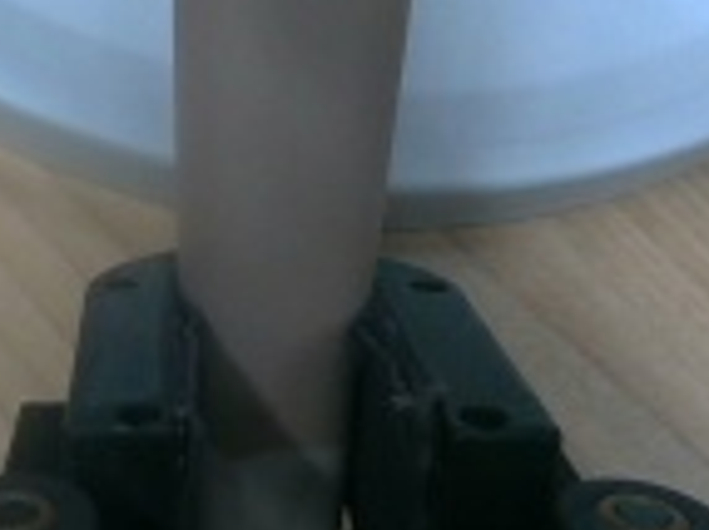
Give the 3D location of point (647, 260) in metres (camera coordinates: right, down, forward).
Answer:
(0.035, 0.000, 0.144)

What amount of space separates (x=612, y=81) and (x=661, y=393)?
3.8 centimetres

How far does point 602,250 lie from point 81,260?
65 mm

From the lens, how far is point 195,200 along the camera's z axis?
8.3 centimetres

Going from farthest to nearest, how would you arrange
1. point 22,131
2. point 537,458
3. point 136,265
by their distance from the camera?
1. point 22,131
2. point 136,265
3. point 537,458

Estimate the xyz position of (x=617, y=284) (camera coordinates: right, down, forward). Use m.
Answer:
(0.032, 0.003, 0.142)

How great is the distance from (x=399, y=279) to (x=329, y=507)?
0.021m

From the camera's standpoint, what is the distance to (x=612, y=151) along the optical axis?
133 mm

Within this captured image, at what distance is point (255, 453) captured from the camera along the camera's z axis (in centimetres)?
9.1

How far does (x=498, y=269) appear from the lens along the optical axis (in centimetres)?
13.9

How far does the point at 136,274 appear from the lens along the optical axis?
95 millimetres

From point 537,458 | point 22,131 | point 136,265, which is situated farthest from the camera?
point 22,131

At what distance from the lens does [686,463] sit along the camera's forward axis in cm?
13.8

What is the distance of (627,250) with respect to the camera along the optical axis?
0.143 metres

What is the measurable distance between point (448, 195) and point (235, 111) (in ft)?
0.189

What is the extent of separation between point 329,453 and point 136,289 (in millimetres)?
22

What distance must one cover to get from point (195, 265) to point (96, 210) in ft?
0.157

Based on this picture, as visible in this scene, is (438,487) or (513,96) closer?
(438,487)

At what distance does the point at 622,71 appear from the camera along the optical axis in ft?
0.449

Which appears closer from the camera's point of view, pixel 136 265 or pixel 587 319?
pixel 136 265

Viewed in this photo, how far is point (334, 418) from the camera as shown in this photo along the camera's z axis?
9.3 cm

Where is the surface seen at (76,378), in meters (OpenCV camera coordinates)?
(-0.021, 0.009, 0.080)

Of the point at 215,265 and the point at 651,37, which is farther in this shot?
the point at 651,37
